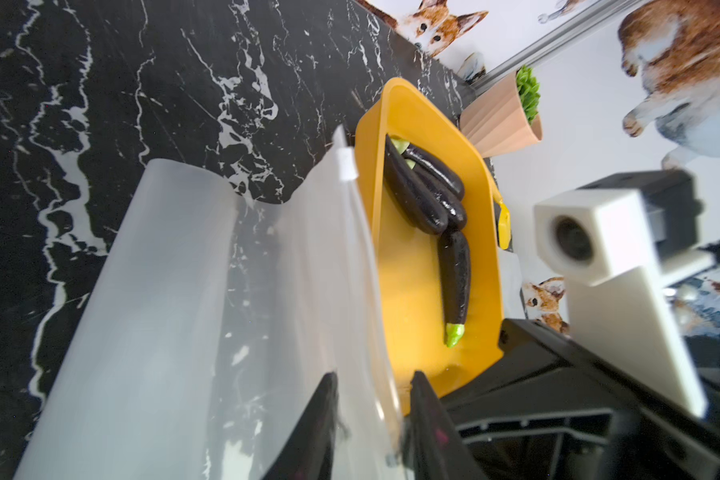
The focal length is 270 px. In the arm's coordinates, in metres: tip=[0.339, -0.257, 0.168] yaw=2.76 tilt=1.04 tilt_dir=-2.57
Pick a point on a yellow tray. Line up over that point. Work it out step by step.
Yellow tray: pixel (415, 291)
Where the gripper would land: (230, 355)
Gap right in the picture ≈ 0.217 m
Gap up in the picture ≈ 0.060 m
Picture right, in the arm's axes = (cos(yaw), sin(yaw)) = (cos(2.76), sin(2.76)) = (-0.928, 0.372)
Picture up, in the arm's axes = (-sin(yaw), cos(yaw)) = (-0.372, -0.928)
Move = gap right × picture right + gap up × picture up = 0.217 × (-0.928, 0.372) + 0.060 × (-0.372, -0.928) = (-0.224, 0.025) m
Goal = tip + move = (0.339, -0.257) + (-0.224, 0.025) = (0.115, -0.232) m
Length of the move = √((-0.224)² + 0.025²) = 0.225 m
Already lined up (within 0.02 m)? 0.225 ≥ 0.02, so no
